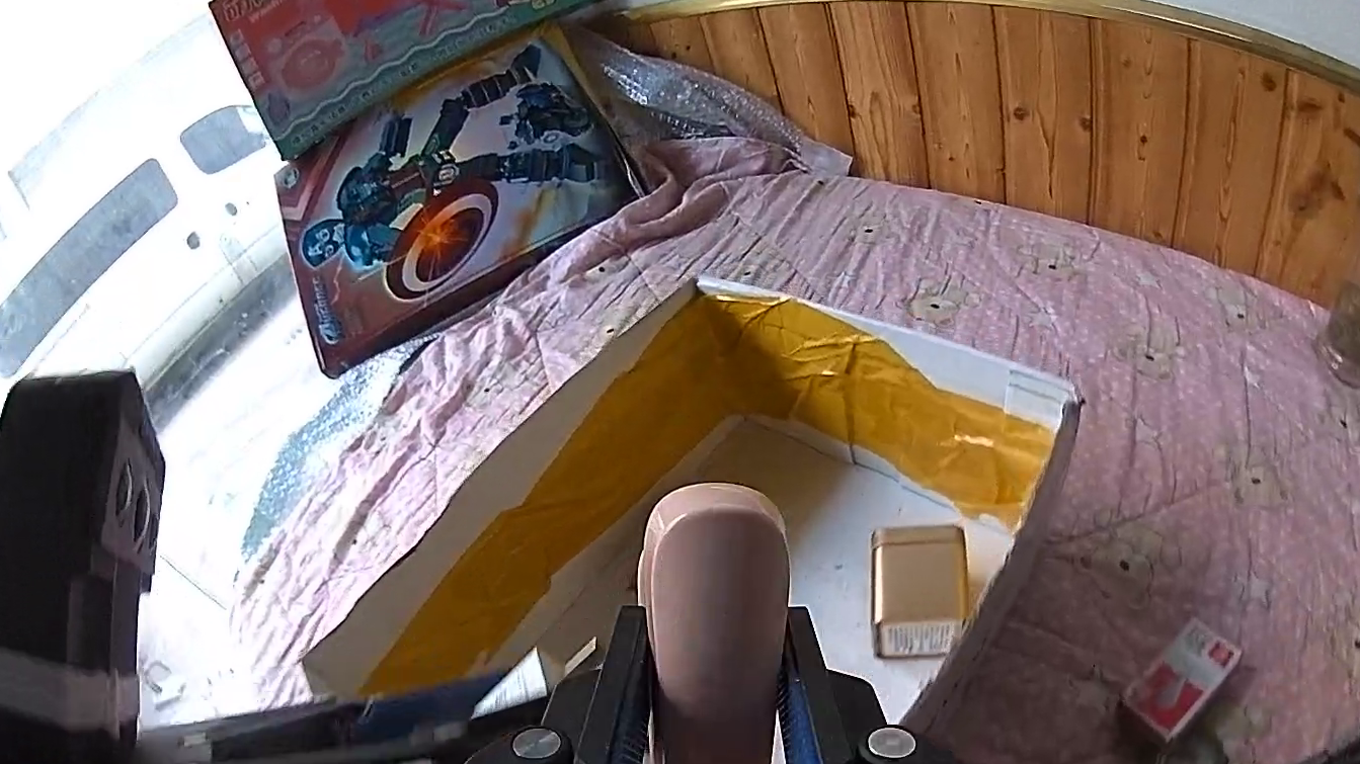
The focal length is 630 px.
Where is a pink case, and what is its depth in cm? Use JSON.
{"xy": [715, 639], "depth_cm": 9.9}
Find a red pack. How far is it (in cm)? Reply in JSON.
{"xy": [1181, 680], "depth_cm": 22.1}
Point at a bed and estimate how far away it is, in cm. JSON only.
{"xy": [1218, 403], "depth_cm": 32.9}
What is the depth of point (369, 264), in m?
0.63
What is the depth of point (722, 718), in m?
0.10
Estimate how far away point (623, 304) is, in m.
0.57
